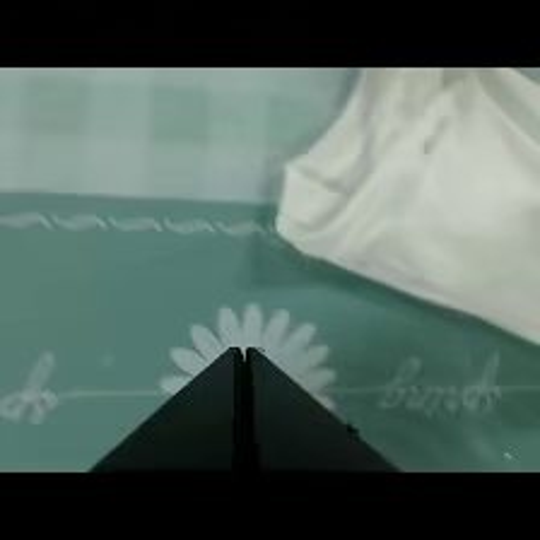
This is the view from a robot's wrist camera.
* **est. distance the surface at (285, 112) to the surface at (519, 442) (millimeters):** 296
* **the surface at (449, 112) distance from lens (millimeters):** 417
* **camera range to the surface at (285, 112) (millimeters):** 391
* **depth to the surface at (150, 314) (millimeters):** 370
